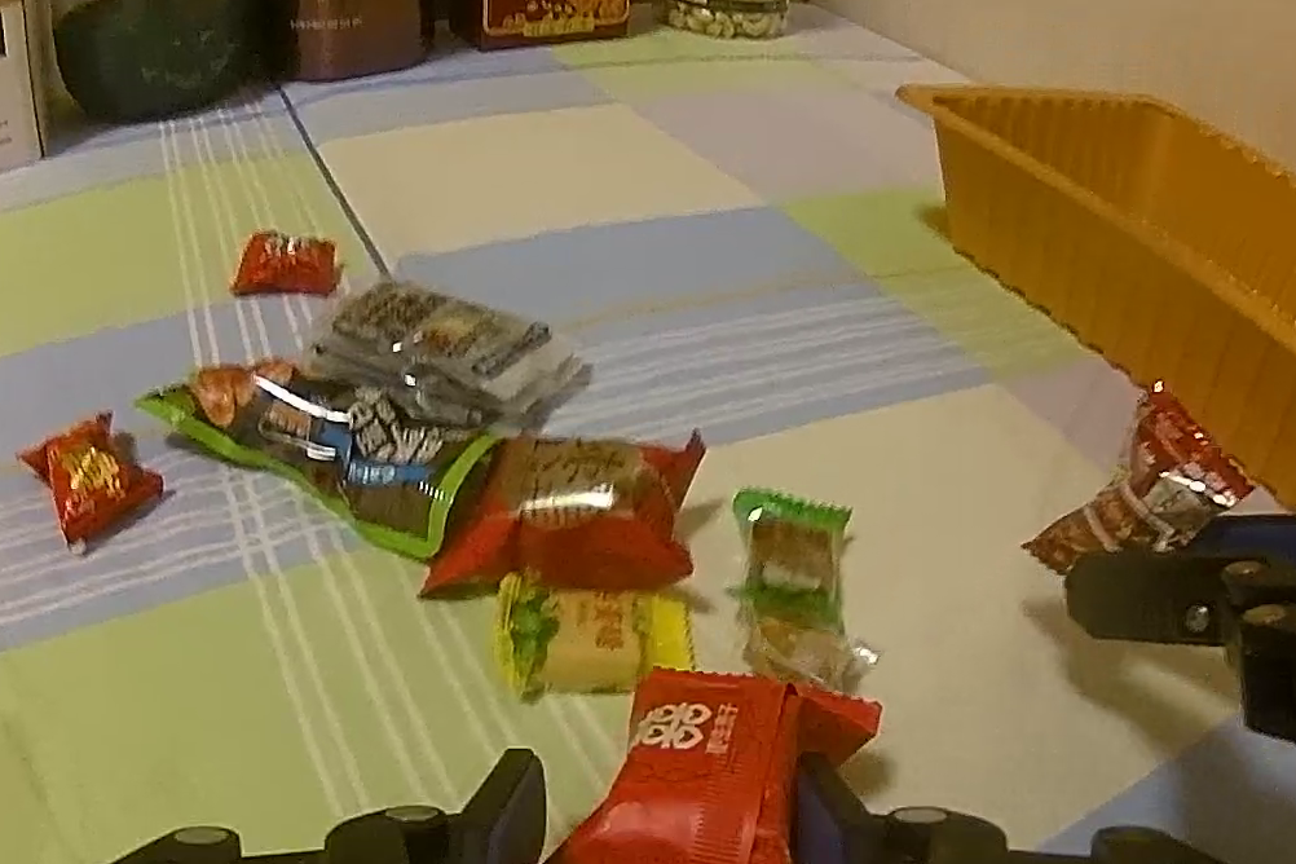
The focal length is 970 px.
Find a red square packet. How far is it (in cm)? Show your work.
Position in the image: (568, 510)
Opposite edges: (561, 439), (563, 589)
Apparent size = √((563 - 561)² + (589 - 439)²) = 150 px
Real size ≈ 3.6 cm
Depth = focal length × real size / apparent size = 970 × 3.6 / 150 = 23.3 cm
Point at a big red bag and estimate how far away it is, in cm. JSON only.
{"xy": [683, 860], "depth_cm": 13.8}
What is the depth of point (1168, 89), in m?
0.494
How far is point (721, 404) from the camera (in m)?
0.300
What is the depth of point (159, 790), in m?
0.181
